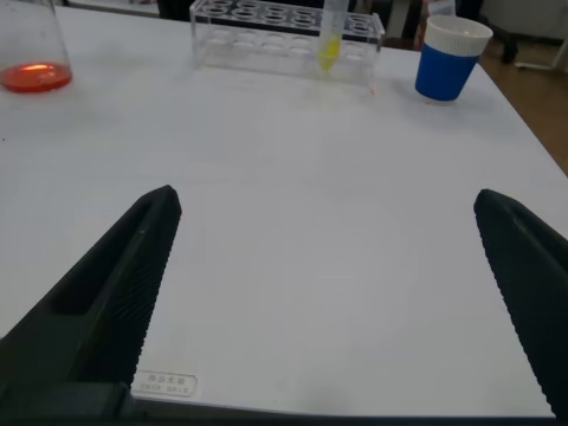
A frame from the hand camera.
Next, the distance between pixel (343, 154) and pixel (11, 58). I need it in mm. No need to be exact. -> Around 354 mm.
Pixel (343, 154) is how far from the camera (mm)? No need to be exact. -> Around 391 mm.
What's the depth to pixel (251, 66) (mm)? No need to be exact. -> Around 520 mm.
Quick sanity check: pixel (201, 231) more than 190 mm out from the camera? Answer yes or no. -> Yes.
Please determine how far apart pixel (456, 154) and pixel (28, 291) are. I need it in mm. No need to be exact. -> Around 400 mm.
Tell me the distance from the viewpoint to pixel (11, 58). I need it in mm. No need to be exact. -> Around 402 mm.
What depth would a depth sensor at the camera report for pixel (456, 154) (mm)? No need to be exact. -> Around 409 mm.
